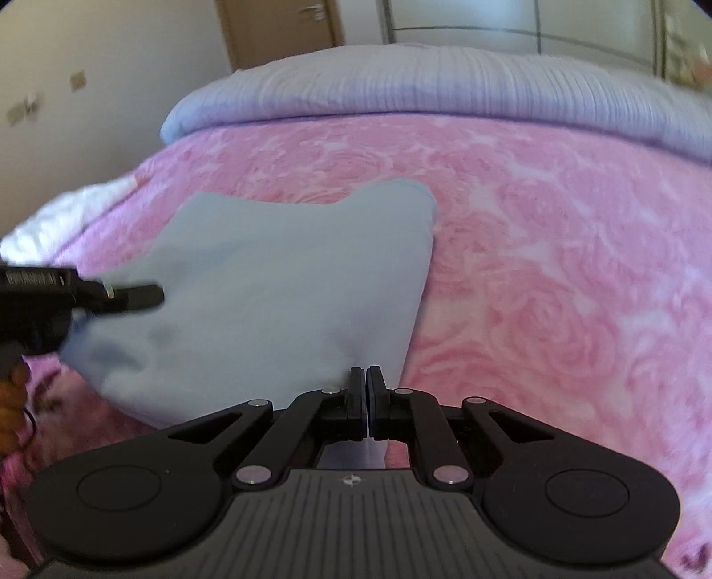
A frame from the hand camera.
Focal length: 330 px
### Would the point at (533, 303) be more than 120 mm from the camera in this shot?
Yes.

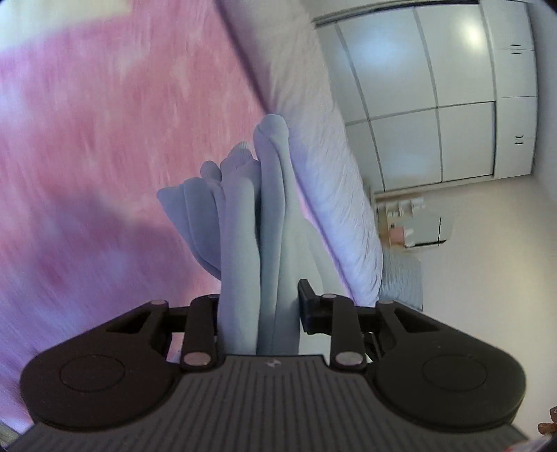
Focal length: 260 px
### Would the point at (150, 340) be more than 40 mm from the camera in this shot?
Yes.

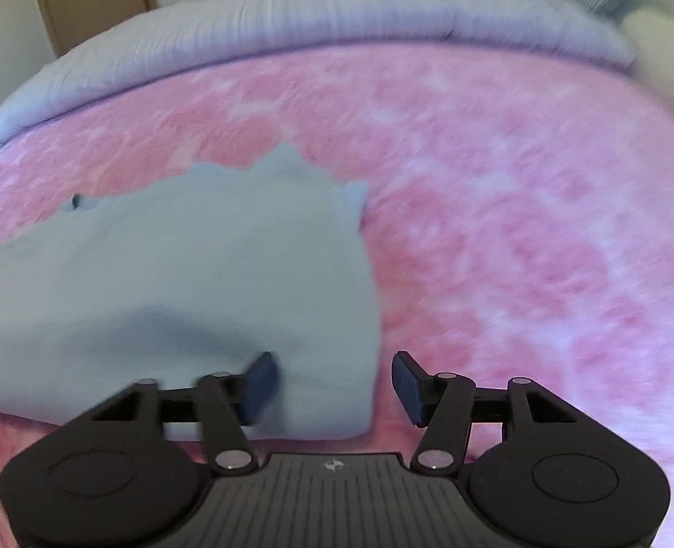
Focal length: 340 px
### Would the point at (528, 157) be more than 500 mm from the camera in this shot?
No.

